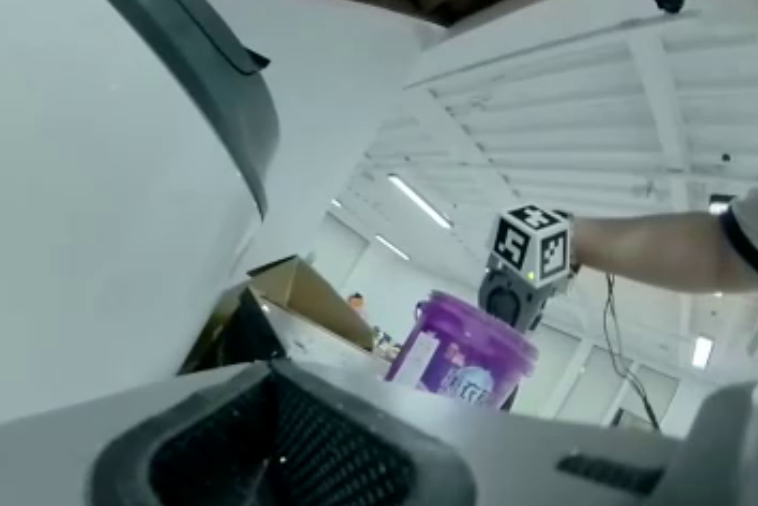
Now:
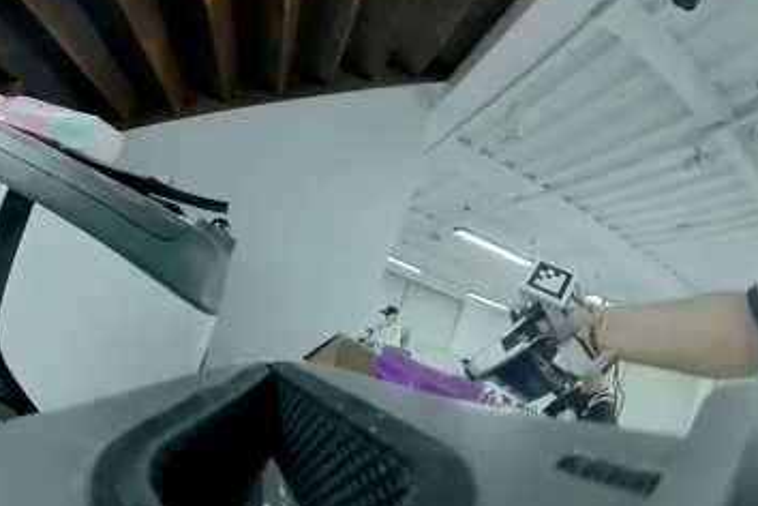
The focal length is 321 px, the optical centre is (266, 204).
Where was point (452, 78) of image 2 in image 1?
[455, 27]
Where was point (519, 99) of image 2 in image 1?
[504, 73]
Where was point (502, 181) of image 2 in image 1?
[453, 142]
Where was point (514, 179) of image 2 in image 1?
[466, 144]
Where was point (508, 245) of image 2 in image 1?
[433, 203]
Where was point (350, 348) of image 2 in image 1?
[304, 272]
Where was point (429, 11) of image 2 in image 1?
out of view
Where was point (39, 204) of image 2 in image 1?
out of view
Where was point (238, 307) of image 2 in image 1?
hidden
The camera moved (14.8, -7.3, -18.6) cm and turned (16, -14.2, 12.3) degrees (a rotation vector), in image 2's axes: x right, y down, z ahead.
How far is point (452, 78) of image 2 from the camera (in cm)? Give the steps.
Same point in image 1: (455, 27)
Lens distortion: too large to triangulate
Depth ≈ 170.8 cm
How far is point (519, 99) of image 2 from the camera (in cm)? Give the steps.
Same point in image 1: (504, 73)
Lens distortion: too large to triangulate
Depth ≈ 172.8 cm
